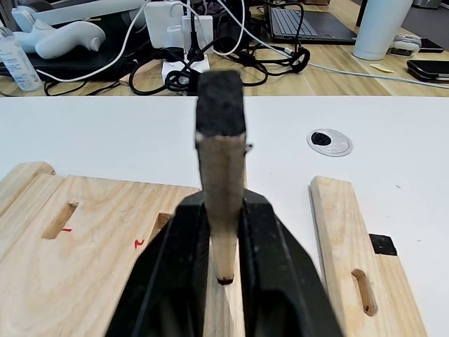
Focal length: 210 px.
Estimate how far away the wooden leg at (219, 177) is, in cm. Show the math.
Physical size ≈ 1.3 cm
Edges: (200, 177), (243, 177)
Size in the image = 243 - 200 = 43 px
Depth = focal length × physical size / size in the image = 210 × 1.3 / 43 = 6.3 cm
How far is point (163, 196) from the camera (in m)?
0.198
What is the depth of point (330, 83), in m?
0.423
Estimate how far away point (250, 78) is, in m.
0.438
